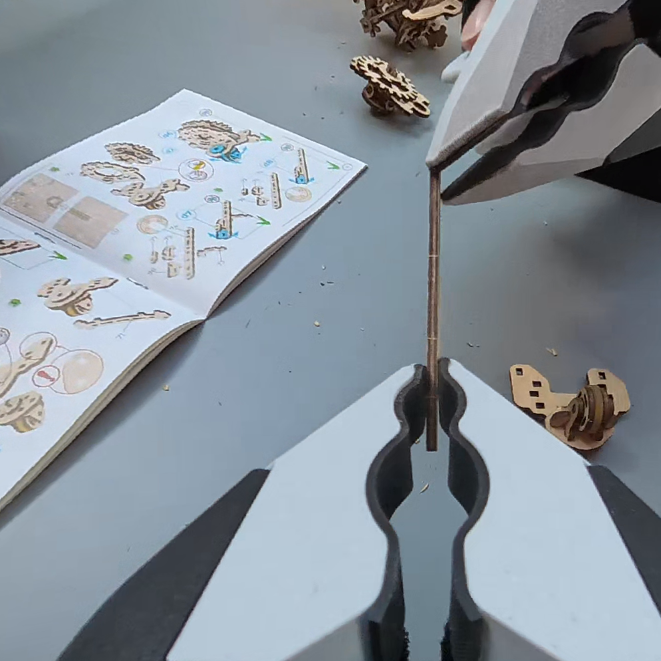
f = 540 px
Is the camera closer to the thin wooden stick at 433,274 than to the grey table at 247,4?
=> yes
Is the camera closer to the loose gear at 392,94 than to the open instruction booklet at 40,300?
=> no
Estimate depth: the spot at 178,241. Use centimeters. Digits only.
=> 30.5
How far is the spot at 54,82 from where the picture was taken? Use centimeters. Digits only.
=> 42.1
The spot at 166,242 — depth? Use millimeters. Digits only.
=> 305
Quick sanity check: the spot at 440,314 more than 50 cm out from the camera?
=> no
